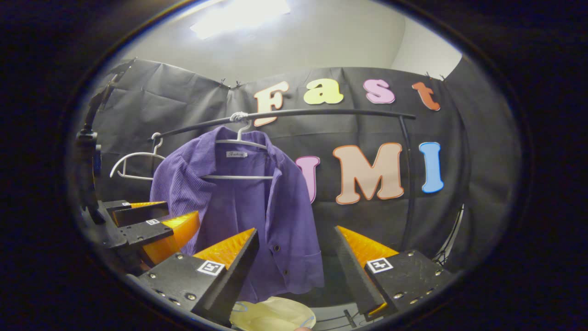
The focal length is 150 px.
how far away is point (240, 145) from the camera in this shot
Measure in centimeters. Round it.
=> 36 cm
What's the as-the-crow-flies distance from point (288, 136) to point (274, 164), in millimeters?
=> 423 mm
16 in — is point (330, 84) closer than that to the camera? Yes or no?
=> no
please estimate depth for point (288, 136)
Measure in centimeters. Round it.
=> 77 cm
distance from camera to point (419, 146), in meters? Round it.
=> 0.55 m
